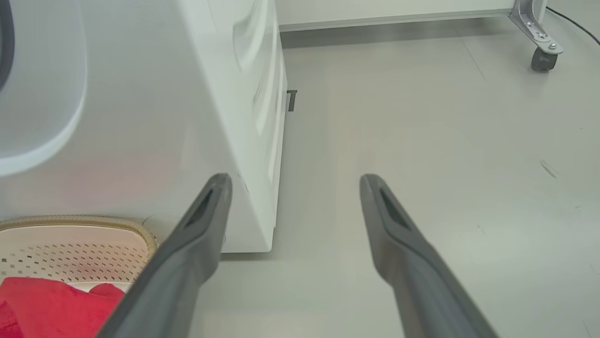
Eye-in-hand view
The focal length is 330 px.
pixel x=558, y=143 depth value: 57.6 cm.
pixel x=593, y=4 depth: 92.0 cm.
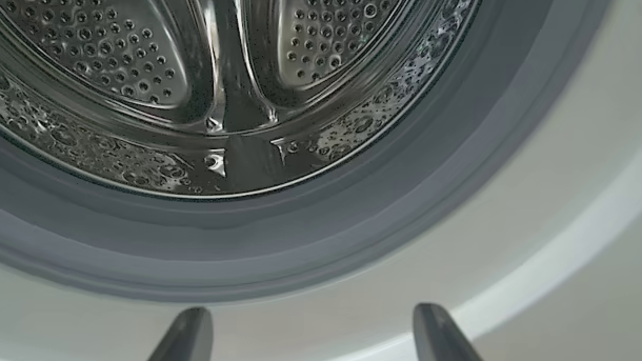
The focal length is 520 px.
pixel x=610, y=317 depth value: 29.6 cm.
pixel x=509, y=194 depth: 25.4 cm.
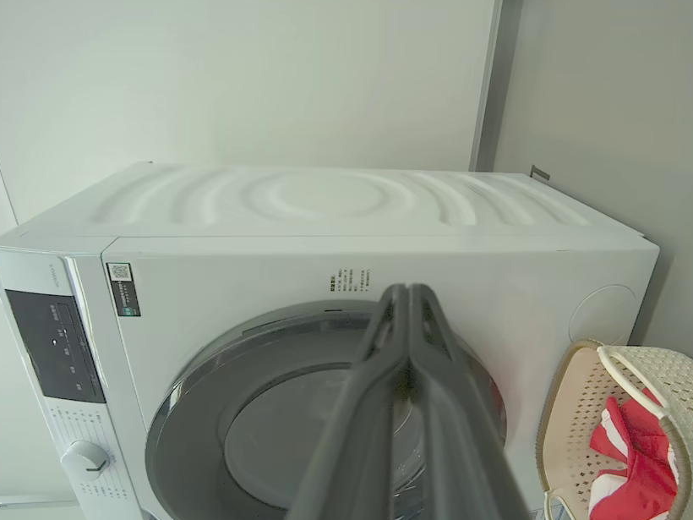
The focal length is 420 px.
pixel x=270, y=292 depth value: 48.3 cm.
pixel x=172, y=189 depth: 66.4 cm.
